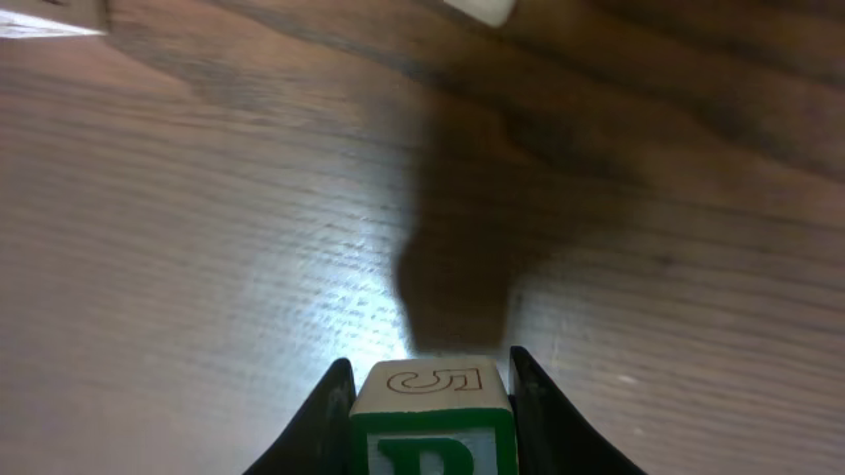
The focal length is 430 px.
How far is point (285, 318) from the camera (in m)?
0.125
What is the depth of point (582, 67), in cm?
9.8
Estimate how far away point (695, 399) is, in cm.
11.7
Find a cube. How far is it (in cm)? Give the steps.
Pixel: (429, 414)
Edge pixels: (350, 415), (511, 415)
Size in the image = 511 − 350 = 161 px
True size ≈ 2.7 cm
Distance = focal length × true size / size in the image = 430 × 2.7 / 161 = 7.2 cm
